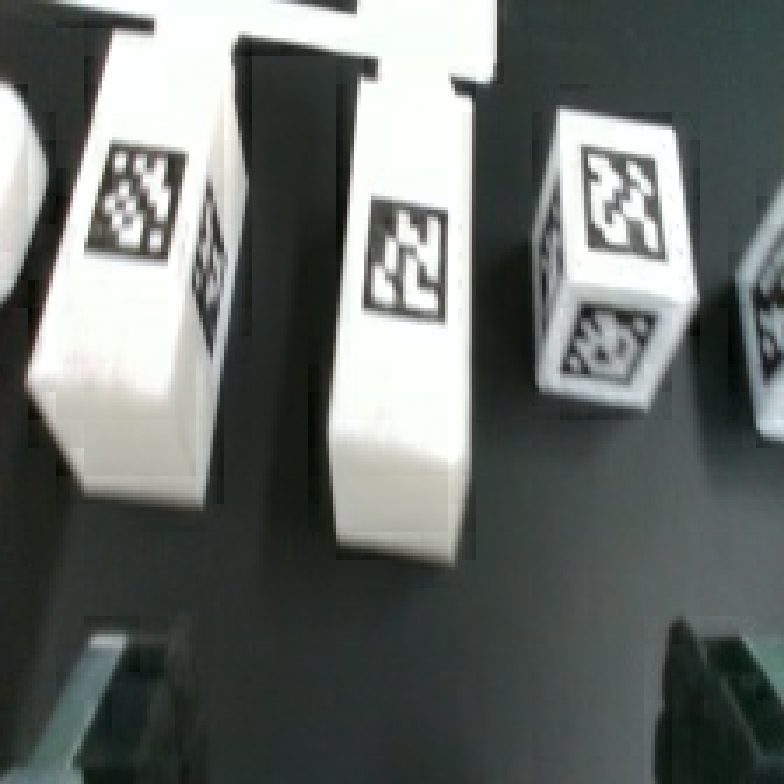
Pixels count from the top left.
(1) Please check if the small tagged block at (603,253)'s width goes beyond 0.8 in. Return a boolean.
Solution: true
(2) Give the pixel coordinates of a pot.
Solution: I don't see any pot in this image.
